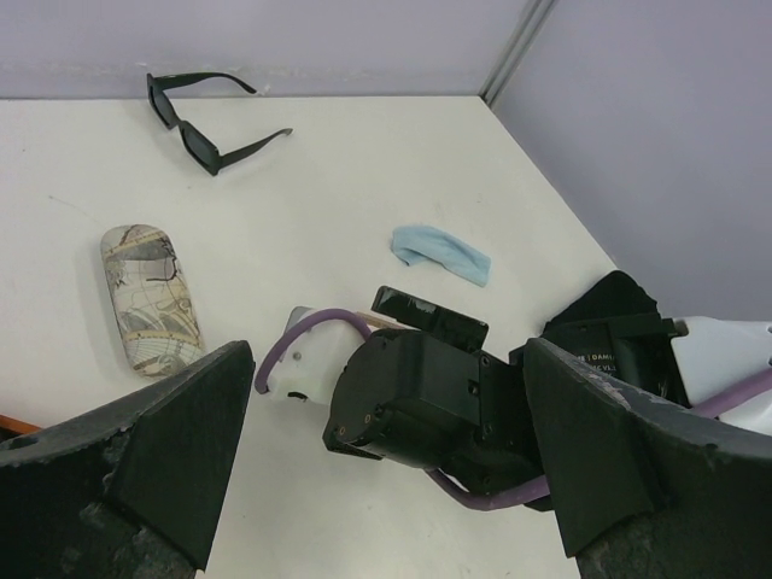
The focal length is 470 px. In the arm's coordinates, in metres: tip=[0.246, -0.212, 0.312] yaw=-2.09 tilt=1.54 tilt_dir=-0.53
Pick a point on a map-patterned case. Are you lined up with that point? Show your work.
Map-patterned case: at (162, 340)
Where the gripper would land if lowered vertically: (259, 530)
Offset right in the image ≈ -0.106 m
Offset up in the image ≈ 0.131 m
Image right, in the arm's axes = (cos(yaw), sin(yaw)) = (cos(-2.09), sin(-2.09)) = (-0.496, -0.868)
Image up, in the arm's axes = (-sin(yaw), cos(yaw)) = (0.868, -0.496)
Move = offset right × image right + offset up × image up = -0.106 × (-0.496, -0.868) + 0.131 × (0.868, -0.496) = (0.166, 0.027) m
Goal = tip + move = (0.246, -0.212) + (0.166, 0.027) = (0.412, -0.185) m
Length of the move = √(0.166² + 0.027²) = 0.168 m
Lined up (within 0.02 m)? 0.168 ≥ 0.02, so no
